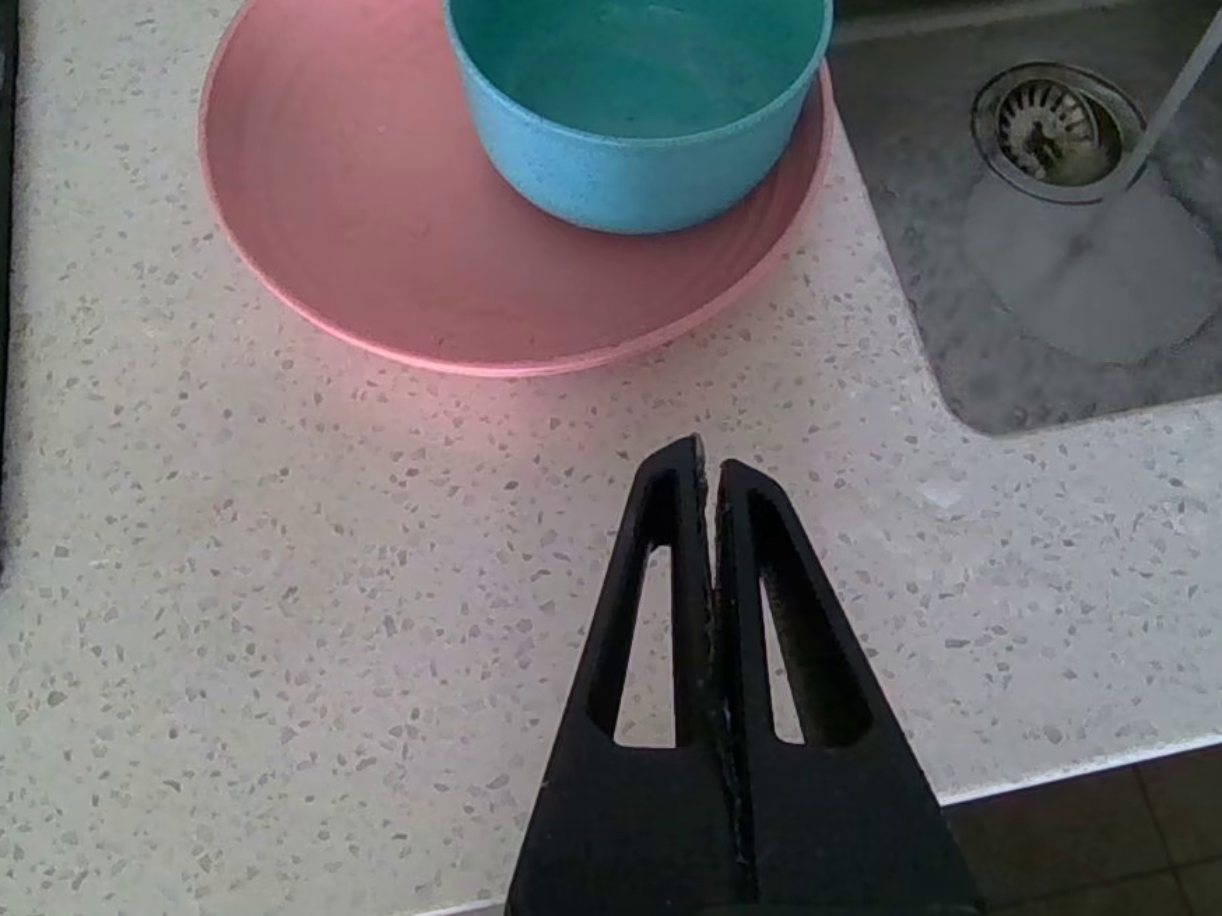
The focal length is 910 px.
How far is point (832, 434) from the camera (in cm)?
28.5
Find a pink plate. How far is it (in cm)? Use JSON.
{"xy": [378, 225], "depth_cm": 29.6}
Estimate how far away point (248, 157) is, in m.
0.288
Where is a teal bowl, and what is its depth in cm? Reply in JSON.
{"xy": [632, 92], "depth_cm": 31.0}
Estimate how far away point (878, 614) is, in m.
0.264
